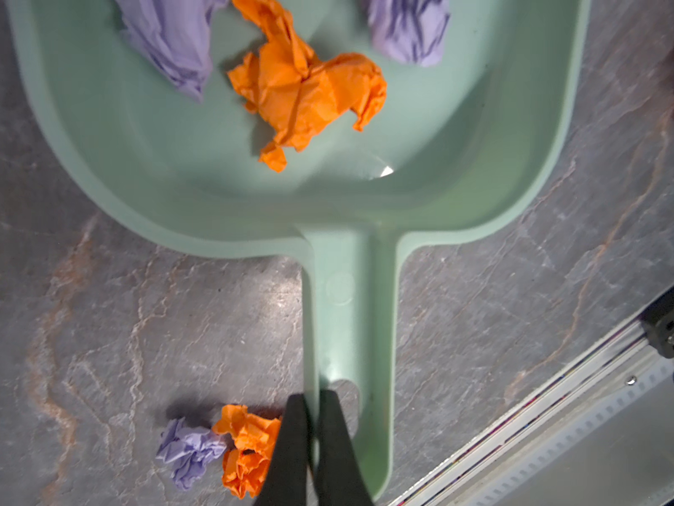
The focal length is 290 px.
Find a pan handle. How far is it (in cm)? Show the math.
Position in the image: (352, 266)
Opposite edges: (303, 362), (394, 365)
Size in pixels = sqrt((394 - 303)**2 + (365 - 362)**2) = 91 px
Real size ~ 2.7 cm
Depth = focal length * real size / size in pixels = 290 * 2.7 / 91 = 8.6 cm
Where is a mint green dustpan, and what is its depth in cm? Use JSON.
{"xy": [450, 160], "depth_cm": 11.2}
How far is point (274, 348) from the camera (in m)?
0.148
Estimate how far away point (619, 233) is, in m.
0.167
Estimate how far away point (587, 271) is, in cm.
17.6
